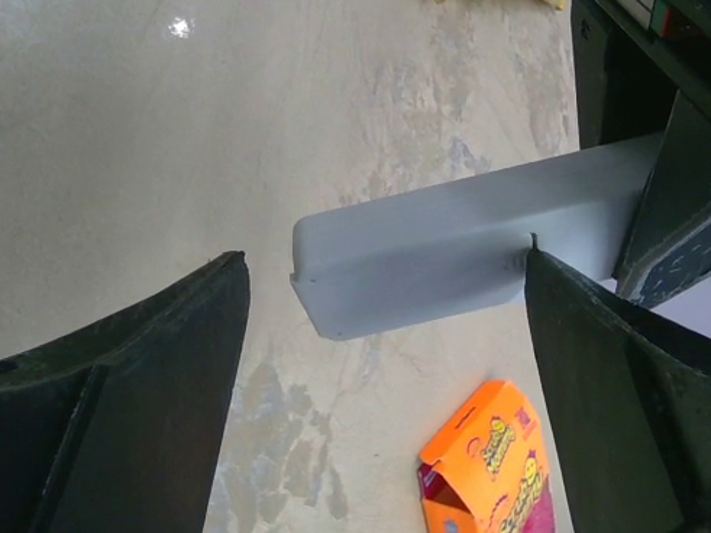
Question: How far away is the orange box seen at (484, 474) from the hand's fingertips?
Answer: About 285 mm

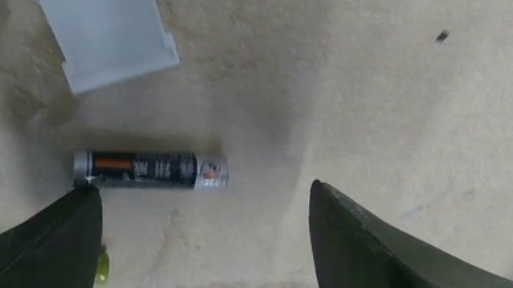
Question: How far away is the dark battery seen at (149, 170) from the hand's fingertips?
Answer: About 18 mm

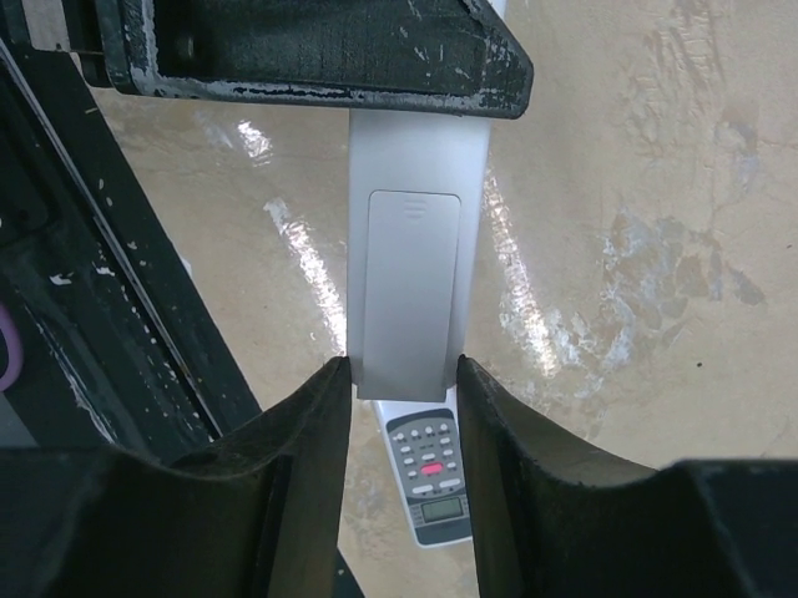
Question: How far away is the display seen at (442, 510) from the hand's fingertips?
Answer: About 226 mm

